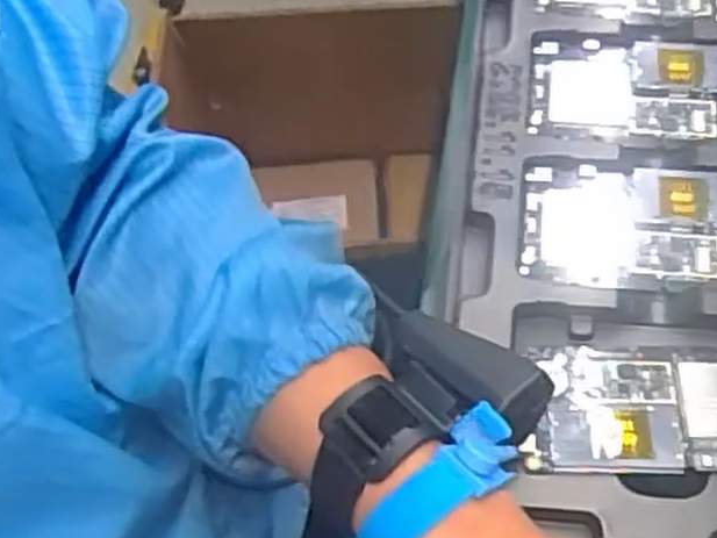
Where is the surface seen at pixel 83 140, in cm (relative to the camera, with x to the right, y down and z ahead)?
(-10.5, -5.0, 36.7)

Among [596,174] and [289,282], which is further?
[596,174]

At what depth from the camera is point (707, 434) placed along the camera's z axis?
38.4 cm

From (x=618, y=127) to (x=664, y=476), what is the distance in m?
0.191

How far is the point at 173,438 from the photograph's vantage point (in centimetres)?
39.1

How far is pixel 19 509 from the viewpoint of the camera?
29.4 cm

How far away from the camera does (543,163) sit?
465 millimetres

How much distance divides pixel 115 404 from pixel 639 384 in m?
0.229

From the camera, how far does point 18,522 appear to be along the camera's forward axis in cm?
29.5

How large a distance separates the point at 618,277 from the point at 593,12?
16.7cm

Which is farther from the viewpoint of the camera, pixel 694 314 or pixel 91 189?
pixel 694 314

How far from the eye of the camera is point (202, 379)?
359 mm

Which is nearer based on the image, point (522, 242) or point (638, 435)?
point (638, 435)

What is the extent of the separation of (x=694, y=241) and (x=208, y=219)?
232mm

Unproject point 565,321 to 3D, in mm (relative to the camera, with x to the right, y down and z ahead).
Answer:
(99, 25, 425)

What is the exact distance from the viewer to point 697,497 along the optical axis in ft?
1.219

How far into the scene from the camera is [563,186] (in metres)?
0.459

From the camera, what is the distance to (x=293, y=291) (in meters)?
0.364

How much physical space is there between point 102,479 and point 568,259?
0.233 meters

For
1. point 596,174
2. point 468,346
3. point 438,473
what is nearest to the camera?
point 438,473

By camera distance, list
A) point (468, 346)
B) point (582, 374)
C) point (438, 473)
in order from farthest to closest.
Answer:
1. point (582, 374)
2. point (468, 346)
3. point (438, 473)

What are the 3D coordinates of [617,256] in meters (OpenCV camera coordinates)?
(0.128, -0.006, 0.437)

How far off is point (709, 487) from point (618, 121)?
20.0 cm
